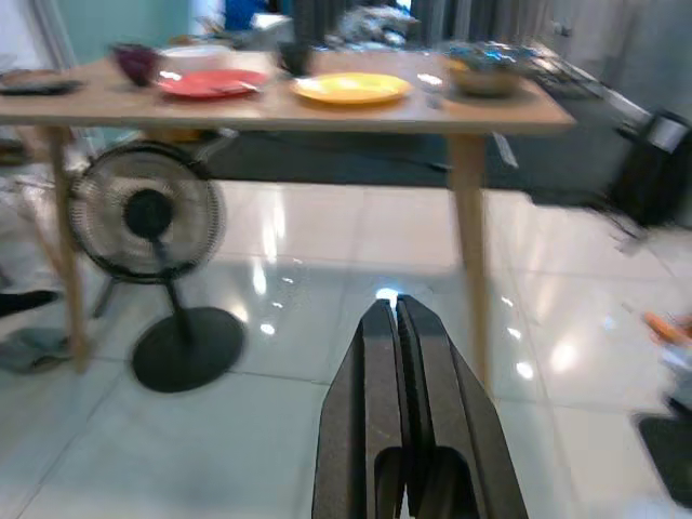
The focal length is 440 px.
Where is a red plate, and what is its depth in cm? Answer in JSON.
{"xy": [234, 81], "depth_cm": 90.3}
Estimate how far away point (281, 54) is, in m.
0.959
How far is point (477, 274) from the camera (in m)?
0.911
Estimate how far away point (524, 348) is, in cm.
125.0
